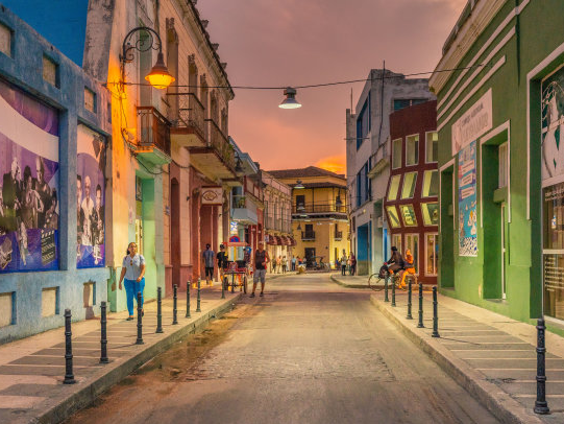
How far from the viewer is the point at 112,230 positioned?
15.3 meters

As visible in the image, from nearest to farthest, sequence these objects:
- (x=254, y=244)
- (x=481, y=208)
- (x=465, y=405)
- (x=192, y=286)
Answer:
(x=465, y=405) < (x=481, y=208) < (x=192, y=286) < (x=254, y=244)

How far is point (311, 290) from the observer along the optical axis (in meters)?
27.3

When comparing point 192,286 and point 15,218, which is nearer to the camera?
point 15,218

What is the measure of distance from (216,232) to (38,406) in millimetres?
26661

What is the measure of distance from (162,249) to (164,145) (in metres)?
3.26

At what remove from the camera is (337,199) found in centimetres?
7514

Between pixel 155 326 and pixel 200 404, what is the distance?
230 inches

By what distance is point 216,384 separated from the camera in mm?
7509

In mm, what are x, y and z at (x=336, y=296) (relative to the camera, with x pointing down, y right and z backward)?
(3059, 1973, -23457)

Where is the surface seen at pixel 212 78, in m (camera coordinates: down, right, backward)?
(-6.34, -3.33, -30.54)

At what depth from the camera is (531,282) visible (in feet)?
38.7

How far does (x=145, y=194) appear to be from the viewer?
19.3 metres

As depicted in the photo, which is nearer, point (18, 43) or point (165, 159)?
point (18, 43)

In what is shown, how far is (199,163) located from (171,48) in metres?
6.22

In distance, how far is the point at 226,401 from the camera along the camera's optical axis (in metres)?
6.61

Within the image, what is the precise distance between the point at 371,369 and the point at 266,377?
154 centimetres

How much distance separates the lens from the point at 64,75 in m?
12.5

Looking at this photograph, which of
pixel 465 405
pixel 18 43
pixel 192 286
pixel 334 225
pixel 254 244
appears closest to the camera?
pixel 465 405

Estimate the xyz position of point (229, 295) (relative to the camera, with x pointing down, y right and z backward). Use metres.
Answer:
(2.82, -1.77, -21.79)

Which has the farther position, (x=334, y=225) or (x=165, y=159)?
(x=334, y=225)

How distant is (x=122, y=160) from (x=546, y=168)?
986cm

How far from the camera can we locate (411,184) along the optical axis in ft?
97.2
